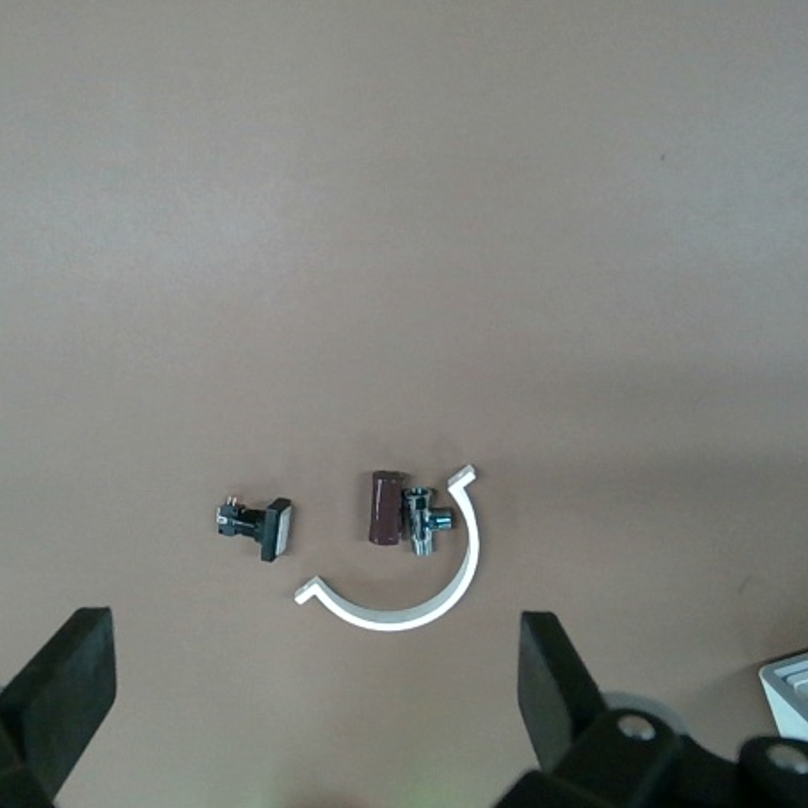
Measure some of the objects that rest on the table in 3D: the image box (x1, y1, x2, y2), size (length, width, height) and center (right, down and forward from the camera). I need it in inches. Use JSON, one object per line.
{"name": "dark brown cylinder", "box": [369, 471, 407, 545], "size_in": [2.4, 1.1, 1.0], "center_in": [-0.5, 3.5, 24.2]}
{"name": "white curved plastic part", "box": [295, 465, 479, 632], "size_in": [7.7, 3.8, 0.8], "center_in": [0.3, 5.9, 24.7]}

